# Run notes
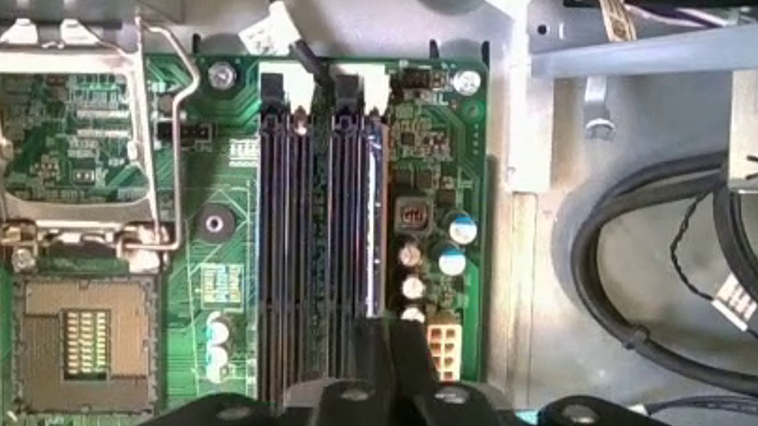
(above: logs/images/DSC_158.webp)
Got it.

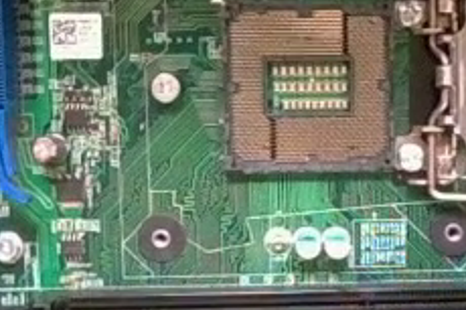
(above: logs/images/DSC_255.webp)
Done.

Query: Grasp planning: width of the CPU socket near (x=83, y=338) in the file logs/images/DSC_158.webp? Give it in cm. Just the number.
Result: 3.9
